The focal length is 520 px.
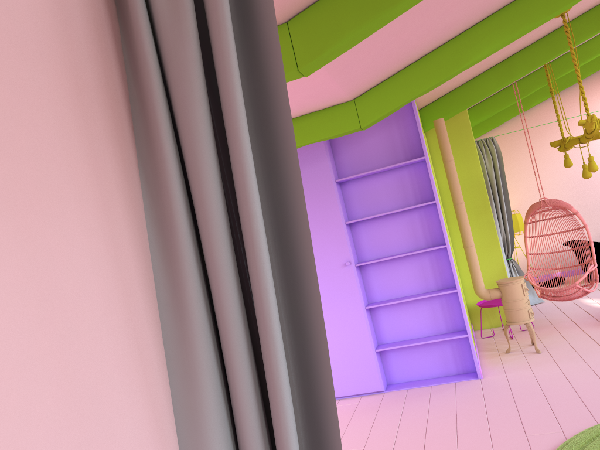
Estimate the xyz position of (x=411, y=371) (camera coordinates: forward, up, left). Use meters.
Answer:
(5.72, -1.54, -1.22)

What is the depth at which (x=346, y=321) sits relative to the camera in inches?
222

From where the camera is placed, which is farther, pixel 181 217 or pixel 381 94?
pixel 381 94

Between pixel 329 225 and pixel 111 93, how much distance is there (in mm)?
4613

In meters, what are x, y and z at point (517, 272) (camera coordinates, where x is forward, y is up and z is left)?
(8.39, -0.67, -3.50)

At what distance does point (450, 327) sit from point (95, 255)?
16.9 ft

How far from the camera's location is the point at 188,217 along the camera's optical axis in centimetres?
108

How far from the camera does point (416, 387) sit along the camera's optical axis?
18.0 ft

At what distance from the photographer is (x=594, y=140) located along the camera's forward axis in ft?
32.1

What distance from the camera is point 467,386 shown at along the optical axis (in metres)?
5.17

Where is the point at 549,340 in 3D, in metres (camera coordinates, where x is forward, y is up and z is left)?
(6.10, -1.28, -2.93)

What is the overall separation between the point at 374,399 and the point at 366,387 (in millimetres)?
209

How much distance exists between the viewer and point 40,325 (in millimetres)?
785

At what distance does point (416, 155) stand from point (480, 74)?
1.61 m

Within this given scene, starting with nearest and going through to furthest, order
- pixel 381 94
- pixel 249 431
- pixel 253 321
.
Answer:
pixel 249 431, pixel 253 321, pixel 381 94

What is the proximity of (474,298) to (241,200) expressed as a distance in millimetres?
6931

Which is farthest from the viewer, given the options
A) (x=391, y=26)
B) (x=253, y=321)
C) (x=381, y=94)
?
(x=381, y=94)

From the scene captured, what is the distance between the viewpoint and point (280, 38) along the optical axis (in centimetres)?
282

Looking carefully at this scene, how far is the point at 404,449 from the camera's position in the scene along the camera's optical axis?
4.07 m

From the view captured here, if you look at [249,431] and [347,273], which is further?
[347,273]

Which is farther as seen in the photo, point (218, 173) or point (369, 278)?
point (369, 278)

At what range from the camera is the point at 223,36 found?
1019 mm

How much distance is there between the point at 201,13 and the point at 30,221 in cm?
65
